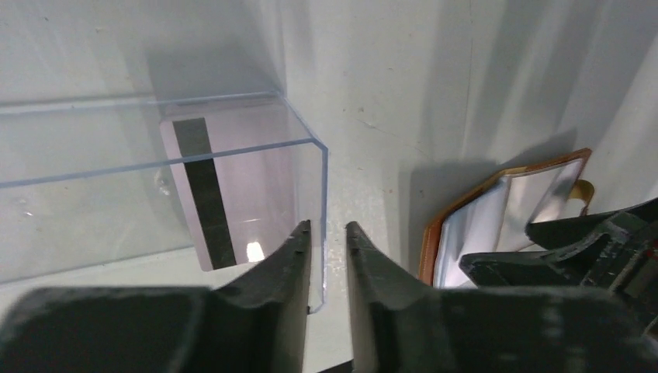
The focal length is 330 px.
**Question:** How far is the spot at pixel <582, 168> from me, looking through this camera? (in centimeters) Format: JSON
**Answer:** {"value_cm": 27.8}

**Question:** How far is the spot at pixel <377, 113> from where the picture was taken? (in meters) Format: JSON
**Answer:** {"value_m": 0.190}

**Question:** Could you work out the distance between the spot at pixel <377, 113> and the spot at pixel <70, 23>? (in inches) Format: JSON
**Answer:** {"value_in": 5.6}

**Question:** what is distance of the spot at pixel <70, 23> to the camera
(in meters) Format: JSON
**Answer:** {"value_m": 0.127}

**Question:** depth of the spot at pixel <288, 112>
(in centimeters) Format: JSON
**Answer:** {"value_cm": 17.2}

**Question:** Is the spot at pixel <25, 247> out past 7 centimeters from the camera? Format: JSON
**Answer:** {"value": true}

